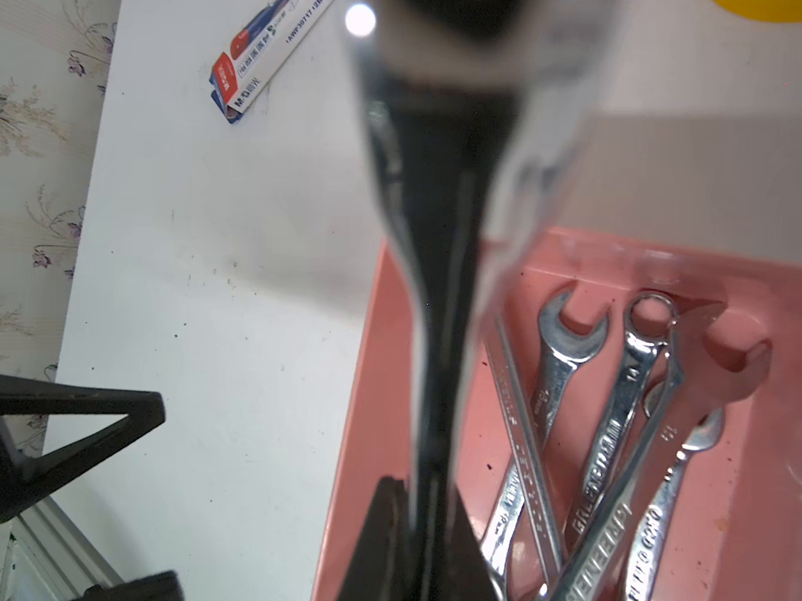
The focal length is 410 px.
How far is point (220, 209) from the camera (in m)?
0.358
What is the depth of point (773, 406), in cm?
16.1
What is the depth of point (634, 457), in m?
0.188
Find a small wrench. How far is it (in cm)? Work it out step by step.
Position in the image: (643, 348)
Opposite edges: (569, 550), (657, 292)
Span in the image = √((657 - 569)² + (550 - 292)²) = 273 px
True span ≈ 12.4 cm
Depth = focal length · true span / span in the image = 410 · 12.4 / 273 = 18.6 cm
